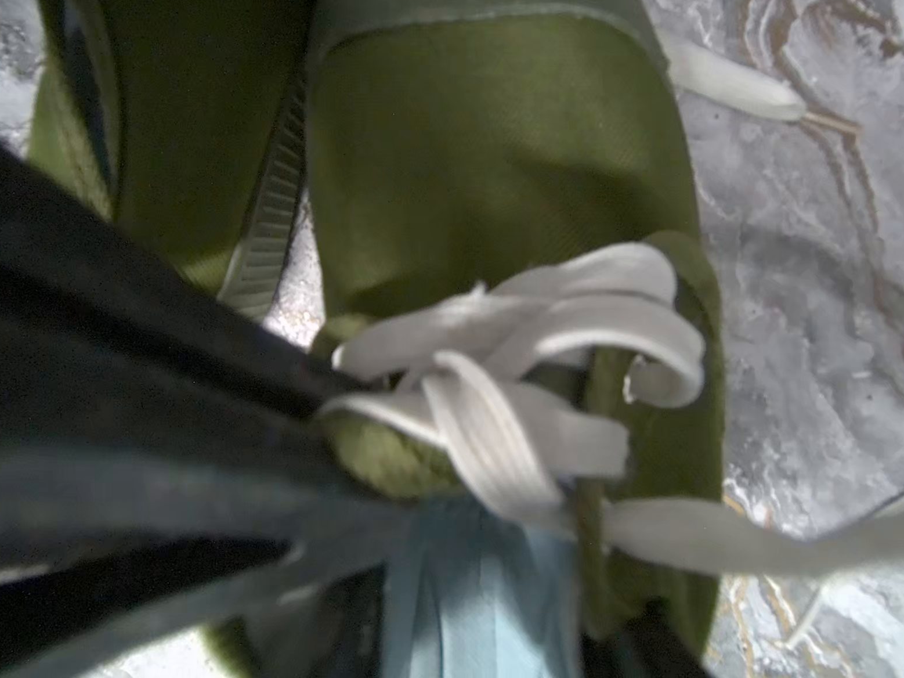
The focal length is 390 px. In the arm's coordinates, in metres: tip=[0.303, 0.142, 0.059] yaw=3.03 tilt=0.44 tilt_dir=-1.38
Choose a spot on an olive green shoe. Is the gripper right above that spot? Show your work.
Olive green shoe: pixel (168, 125)
Spot straight below the gripper: (507, 463)
Error right in the picture: about -0.081 m
Error up in the picture: about 0.098 m
Picture right, in the arm's axes = (cos(yaw), sin(yaw)) = (cos(3.03), sin(3.03)) = (-0.994, 0.111)
Picture up, in the arm's axes = (-sin(yaw), cos(yaw)) = (-0.111, -0.994)
Move = error right * picture right + error up * picture up = -0.081 * (-0.994, 0.111) + 0.098 * (-0.111, -0.994) = (0.070, -0.106) m
New position = tip + move = (0.303, 0.142) + (0.070, -0.106) = (0.373, 0.036) m
Length of the move = sqrt(0.070^2 + (-0.106)^2) = 0.127 m
Lined up (within 0.02 m)? 0.127 >= 0.02, so no
